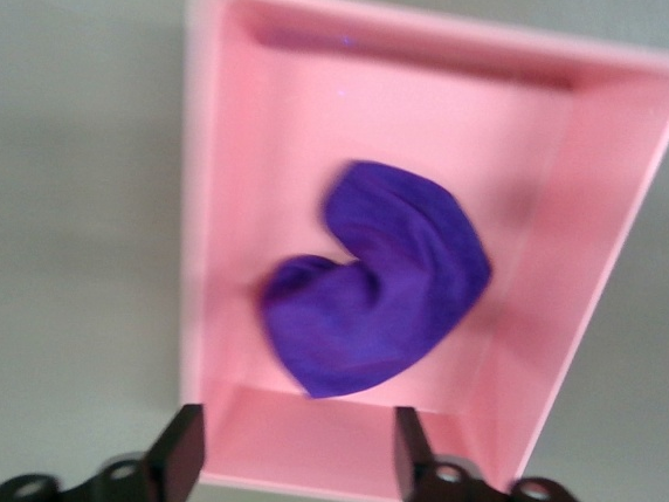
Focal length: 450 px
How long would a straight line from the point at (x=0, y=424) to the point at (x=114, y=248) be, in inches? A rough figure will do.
~10 inches
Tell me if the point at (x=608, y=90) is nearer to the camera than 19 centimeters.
no
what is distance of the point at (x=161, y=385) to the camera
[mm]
The camera is 421 millimeters from the point at (x=161, y=385).
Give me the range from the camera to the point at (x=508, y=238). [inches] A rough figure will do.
That's 14 inches.
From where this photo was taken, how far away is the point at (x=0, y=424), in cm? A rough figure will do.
Somewhere near 44 centimeters.
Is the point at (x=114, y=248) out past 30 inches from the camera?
no
